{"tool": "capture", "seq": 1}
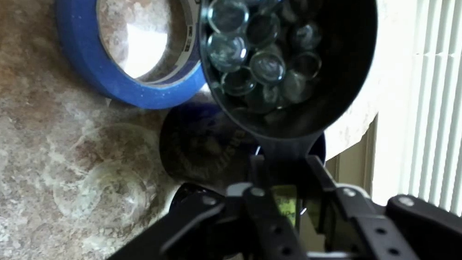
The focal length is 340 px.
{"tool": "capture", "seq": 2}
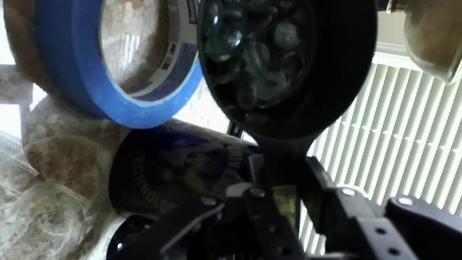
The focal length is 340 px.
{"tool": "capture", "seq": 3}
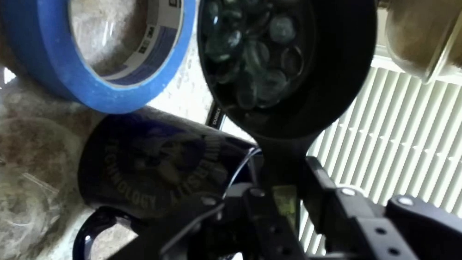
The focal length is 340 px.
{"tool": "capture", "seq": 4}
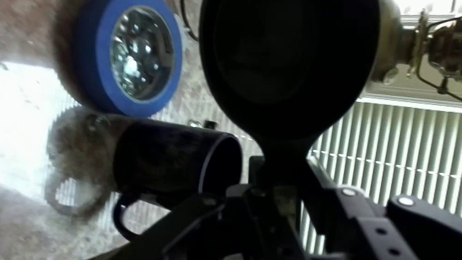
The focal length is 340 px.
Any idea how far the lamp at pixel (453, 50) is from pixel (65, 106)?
about 38.8 centimetres
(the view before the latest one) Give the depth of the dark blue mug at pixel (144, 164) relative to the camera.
about 18.4 centimetres
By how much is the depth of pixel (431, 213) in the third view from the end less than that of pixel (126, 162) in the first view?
12.7 centimetres
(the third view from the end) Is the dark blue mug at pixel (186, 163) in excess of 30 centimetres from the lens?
no
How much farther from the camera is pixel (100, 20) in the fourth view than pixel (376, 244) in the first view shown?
15.3 centimetres
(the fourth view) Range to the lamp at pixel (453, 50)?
about 37.3 centimetres
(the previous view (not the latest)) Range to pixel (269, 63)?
about 17.1 centimetres
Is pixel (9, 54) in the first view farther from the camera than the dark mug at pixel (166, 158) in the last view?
no
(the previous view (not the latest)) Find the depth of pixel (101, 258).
about 25.1 centimetres
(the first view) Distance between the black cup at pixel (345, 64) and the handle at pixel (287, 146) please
about 5.3 centimetres
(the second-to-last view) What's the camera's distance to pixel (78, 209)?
about 21.4 centimetres
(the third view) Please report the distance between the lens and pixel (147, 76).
about 19.9 centimetres
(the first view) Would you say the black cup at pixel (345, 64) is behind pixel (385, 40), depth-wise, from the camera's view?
no
